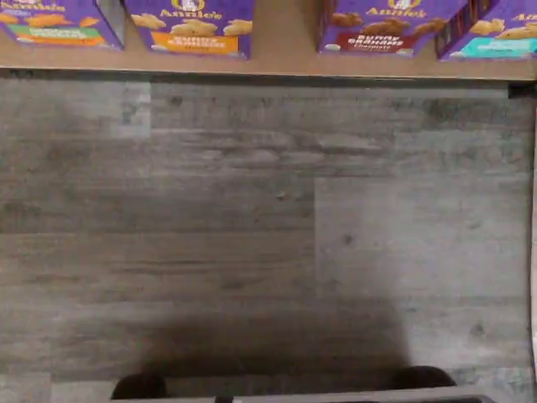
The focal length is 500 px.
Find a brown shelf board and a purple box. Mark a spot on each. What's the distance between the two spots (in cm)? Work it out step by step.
Brown shelf board: at (286, 23), depth: about 71.2 cm
Purple box: at (185, 27), depth: about 59.3 cm
Difference in the image plane: about 13.0 cm
Depth difference = 71.2 - 59.3 = 11.9 cm
Total distance = sqrt(difference in the image plane^2 + depth difference^2) = sqrt(13.0^2 + 11.9^2) = 17.6 cm
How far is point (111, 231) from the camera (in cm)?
75.0
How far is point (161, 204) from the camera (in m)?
0.757
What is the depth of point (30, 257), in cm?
73.9
